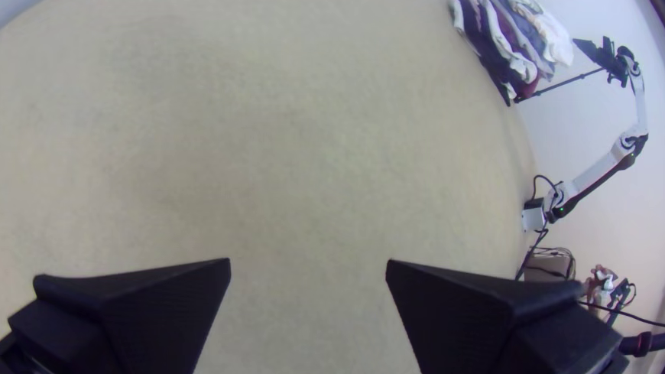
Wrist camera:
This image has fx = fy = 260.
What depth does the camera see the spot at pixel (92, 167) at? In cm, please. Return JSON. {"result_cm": 14.7}
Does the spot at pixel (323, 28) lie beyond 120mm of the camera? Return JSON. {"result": true}
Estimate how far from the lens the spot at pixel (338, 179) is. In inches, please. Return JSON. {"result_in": 10.3}
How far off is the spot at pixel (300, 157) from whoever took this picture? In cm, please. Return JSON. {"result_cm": 24.6}
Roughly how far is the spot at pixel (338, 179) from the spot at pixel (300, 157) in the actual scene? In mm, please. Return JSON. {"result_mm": 44}
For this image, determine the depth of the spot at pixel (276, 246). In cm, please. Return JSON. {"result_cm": 21.8}
